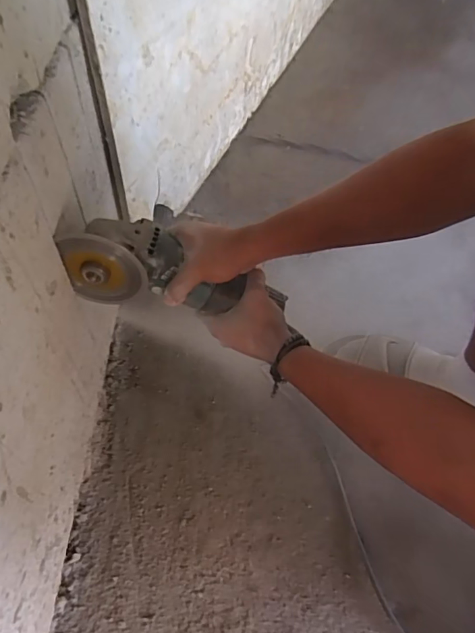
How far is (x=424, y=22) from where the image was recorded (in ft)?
4.337

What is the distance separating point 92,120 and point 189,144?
0.252 metres

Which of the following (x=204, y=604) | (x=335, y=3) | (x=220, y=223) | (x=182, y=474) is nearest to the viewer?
(x=204, y=604)

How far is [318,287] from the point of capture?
760 millimetres

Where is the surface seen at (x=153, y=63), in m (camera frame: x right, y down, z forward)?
(-0.107, -0.320, 0.619)

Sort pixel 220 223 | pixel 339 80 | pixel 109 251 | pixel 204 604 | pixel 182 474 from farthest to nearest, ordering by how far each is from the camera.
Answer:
pixel 339 80 > pixel 220 223 > pixel 182 474 > pixel 204 604 > pixel 109 251

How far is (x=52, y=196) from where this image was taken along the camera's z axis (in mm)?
436

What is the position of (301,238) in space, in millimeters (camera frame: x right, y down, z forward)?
(64, -77, 478)

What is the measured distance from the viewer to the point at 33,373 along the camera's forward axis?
41.3 centimetres

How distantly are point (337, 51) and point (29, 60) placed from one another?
40.74 inches

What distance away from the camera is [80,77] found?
1.697ft

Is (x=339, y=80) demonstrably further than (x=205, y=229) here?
Yes

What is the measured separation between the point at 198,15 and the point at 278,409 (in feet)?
1.849

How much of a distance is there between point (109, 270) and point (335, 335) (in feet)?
1.292

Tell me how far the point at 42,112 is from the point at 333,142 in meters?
0.728

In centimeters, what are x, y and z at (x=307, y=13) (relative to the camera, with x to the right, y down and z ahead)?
(16.8, -72.6, 118.8)

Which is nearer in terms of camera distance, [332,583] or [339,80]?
[332,583]

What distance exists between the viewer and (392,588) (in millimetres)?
520

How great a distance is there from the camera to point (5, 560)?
37.0 cm

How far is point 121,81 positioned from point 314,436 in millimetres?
500

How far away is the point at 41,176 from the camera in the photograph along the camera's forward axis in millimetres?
416

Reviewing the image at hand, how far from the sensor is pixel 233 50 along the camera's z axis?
0.855 metres

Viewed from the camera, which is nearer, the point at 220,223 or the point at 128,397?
the point at 128,397
